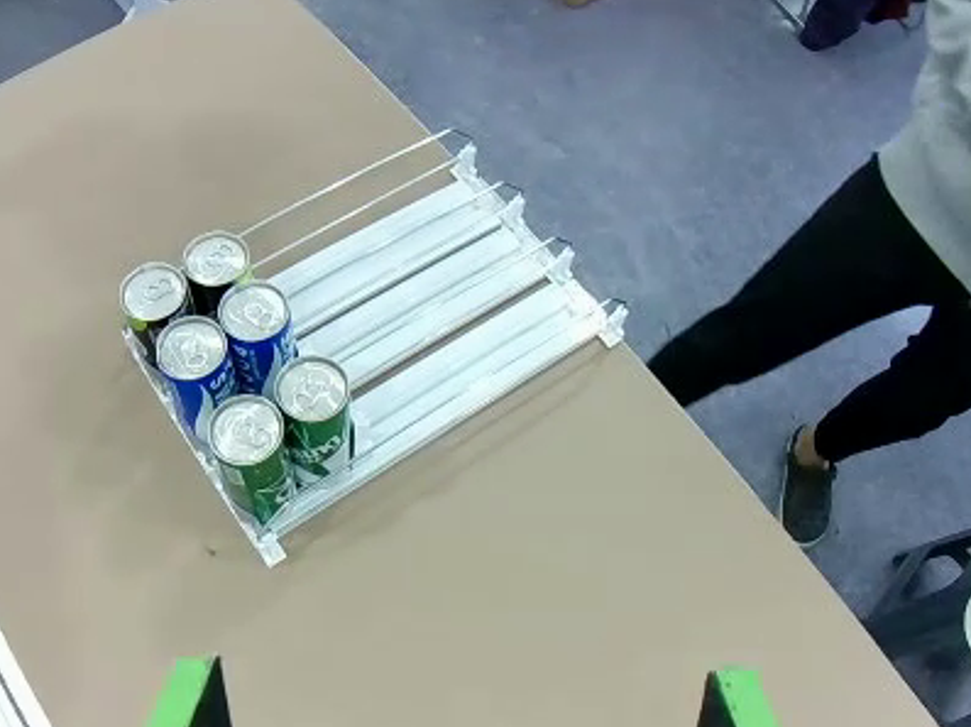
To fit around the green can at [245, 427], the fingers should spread 4.5 cm.
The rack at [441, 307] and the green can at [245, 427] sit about 26.9 cm from each other.
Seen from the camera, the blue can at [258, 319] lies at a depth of 61.3 cm.
